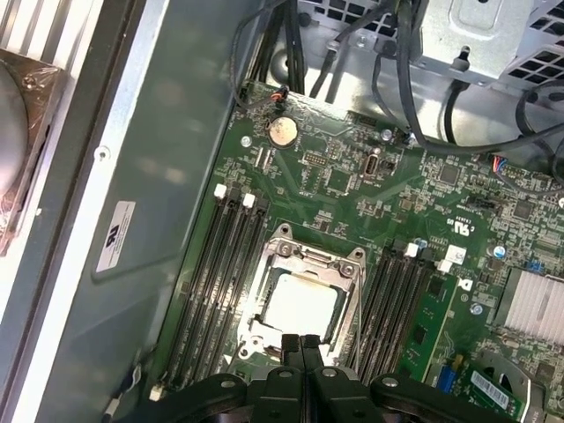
Prompt: Camera-to-point (479, 254) range?
Response: 0.249 metres.

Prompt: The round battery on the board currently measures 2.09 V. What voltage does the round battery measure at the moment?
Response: The round battery measures 2.09 V.

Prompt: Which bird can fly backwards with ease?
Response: The hummingbird

Prompt: Which is farther away in this picture, point (135, 88) or point (177, 358)?
Response: Point (177, 358).

Prompt: Find the real distance, not the image one, between the coin battery @ (282, 130) and point (360, 172).
Response: 0.063 metres.

Prompt: Say which is nearer to the lens: point (161, 23) or the coin battery @ (282, 130).
Response: Point (161, 23).

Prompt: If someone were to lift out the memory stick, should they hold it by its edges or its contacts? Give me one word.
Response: Edges

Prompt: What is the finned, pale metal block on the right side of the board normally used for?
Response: It draws heat away from a chip so that it doesn't overheat.

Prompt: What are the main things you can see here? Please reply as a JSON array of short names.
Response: ["circuit board", "processor in a metal socket frame", "memory slots", "memory module", "coin cell battery", "heatsink", "black cables", "metal case", "black gripper"]

